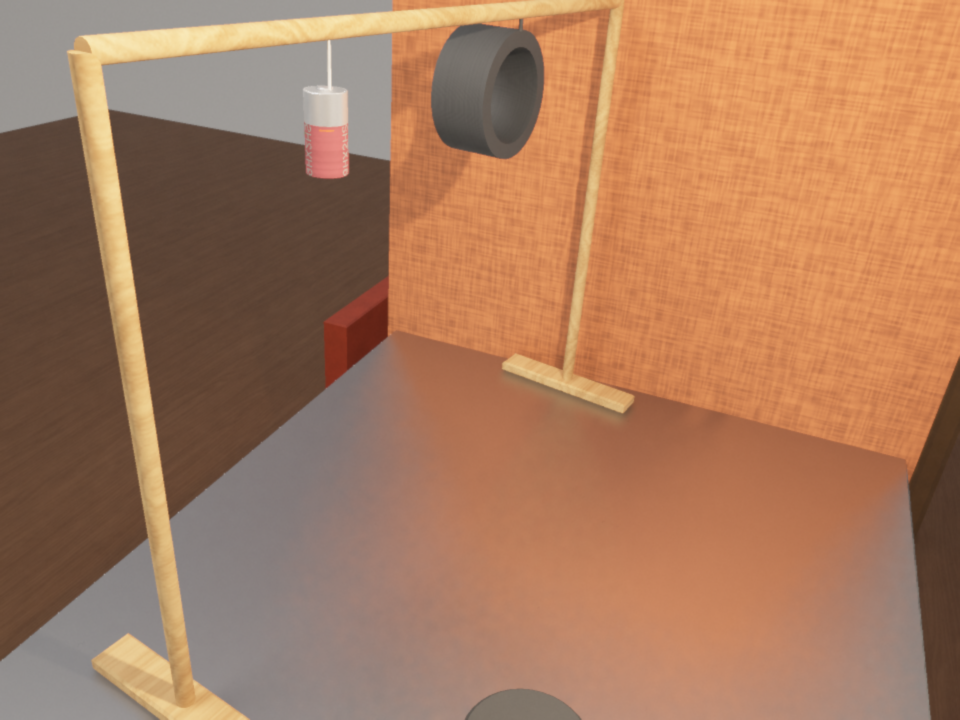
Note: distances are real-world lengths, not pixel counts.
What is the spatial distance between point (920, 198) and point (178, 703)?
0.756 metres

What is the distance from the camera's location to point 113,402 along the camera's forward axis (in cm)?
249.8

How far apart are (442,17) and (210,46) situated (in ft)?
0.638

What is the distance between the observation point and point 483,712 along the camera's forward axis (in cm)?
38.5

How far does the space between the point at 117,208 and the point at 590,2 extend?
486 millimetres

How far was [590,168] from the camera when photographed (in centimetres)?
83.9

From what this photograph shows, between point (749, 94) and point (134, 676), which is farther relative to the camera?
point (749, 94)

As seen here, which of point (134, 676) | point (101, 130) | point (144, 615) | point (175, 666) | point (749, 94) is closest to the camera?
point (101, 130)

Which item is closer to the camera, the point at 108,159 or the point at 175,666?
the point at 108,159

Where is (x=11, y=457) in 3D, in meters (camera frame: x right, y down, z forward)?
(-1.281, 0.267, 2.227)

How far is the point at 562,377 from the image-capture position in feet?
3.145

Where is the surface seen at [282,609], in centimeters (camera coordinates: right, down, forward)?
(-15.4, 19.4, 63.4)

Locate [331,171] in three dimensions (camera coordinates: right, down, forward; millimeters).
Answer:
(-90, -114, 493)

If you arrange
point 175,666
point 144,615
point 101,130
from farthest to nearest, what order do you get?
1. point 144,615
2. point 175,666
3. point 101,130

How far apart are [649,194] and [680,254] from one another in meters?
0.073

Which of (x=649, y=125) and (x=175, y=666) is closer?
(x=175, y=666)

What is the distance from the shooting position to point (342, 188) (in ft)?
14.864

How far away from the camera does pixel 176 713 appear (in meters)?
0.534

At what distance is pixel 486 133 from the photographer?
639 mm

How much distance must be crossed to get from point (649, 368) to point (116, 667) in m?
0.626

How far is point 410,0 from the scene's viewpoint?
2.866 ft

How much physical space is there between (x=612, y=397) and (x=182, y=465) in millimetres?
1656

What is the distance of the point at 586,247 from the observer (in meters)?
0.876
